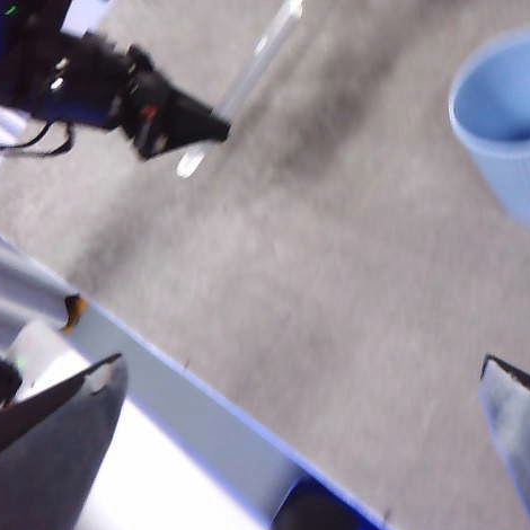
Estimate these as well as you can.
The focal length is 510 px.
Do I correct left or right to get aligned with the blue ribbed cup? -> Right
I need the approach-axis distance from the fingertips to the blue ribbed cup. [millimeters] -> 235 mm
